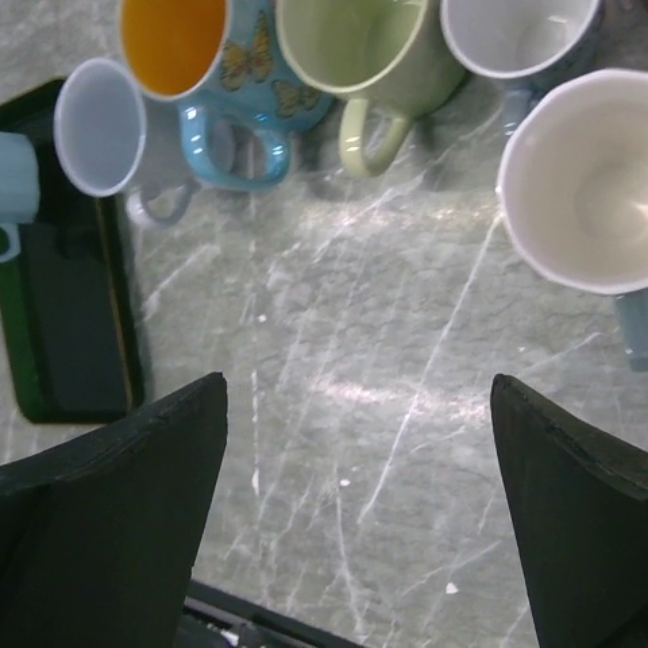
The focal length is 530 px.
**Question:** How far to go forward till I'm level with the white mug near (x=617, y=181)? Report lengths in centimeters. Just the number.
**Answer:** 16.9

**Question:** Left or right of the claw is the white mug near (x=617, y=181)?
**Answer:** right

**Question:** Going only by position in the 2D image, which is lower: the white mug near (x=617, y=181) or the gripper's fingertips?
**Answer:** the gripper's fingertips

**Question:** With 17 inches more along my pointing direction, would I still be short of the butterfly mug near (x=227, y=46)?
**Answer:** no

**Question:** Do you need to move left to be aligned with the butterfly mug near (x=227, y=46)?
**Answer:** yes

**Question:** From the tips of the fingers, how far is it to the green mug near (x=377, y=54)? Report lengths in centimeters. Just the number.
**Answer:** 27.4

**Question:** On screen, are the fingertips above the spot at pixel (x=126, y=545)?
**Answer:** yes

